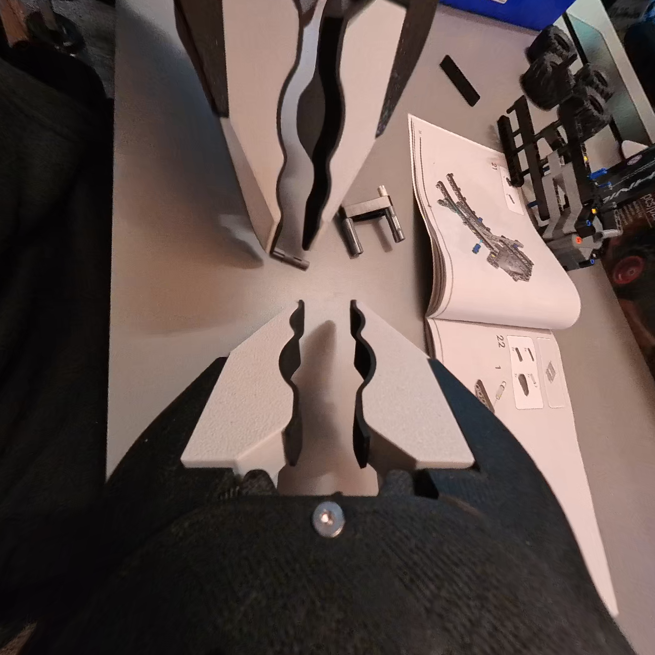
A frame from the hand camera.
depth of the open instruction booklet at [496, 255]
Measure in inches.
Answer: 8.1in
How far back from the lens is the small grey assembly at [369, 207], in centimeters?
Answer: 18.5cm
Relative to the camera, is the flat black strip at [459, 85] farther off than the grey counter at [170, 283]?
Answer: yes
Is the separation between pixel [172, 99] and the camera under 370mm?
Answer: yes
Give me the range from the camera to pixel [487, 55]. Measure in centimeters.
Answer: 32.0cm
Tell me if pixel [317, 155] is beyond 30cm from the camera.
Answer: no
